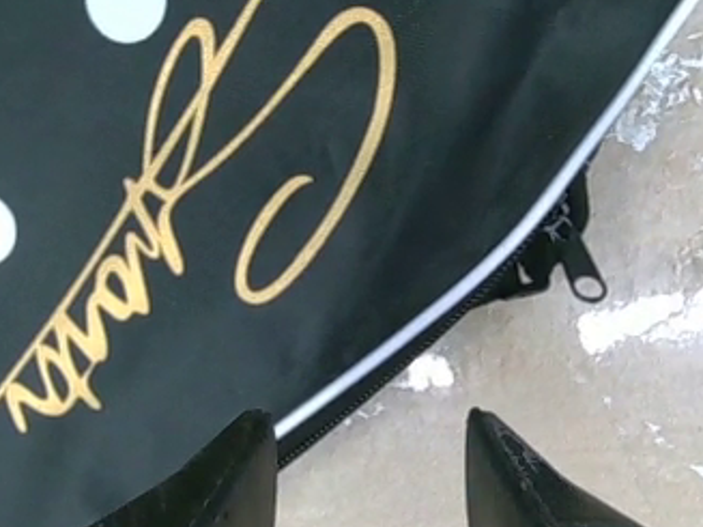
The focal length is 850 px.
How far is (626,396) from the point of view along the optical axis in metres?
0.220

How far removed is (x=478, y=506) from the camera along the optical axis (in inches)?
4.81

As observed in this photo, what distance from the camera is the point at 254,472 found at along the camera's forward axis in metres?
0.118

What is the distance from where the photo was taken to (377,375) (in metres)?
0.199

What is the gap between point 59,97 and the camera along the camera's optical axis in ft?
0.630

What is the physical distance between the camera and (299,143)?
192mm

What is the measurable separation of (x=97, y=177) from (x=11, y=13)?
0.130ft

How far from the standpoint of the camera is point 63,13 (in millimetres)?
190

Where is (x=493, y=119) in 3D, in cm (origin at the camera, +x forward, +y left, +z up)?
(18.7, -3.1, 3.1)

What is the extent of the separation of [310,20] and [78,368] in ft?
0.323

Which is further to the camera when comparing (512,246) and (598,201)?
(598,201)

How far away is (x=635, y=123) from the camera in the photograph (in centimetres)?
20.7

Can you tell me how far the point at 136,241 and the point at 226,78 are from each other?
0.141ft

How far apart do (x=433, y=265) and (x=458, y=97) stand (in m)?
0.037

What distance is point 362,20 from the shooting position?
18.7 cm

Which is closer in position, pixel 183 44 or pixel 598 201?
pixel 183 44

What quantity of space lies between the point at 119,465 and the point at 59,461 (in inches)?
0.62

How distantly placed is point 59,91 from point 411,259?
87 millimetres

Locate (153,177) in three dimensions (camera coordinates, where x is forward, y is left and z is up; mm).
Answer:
(196, 45, 19)

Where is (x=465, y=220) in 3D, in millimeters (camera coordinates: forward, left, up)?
(189, -25, 9)
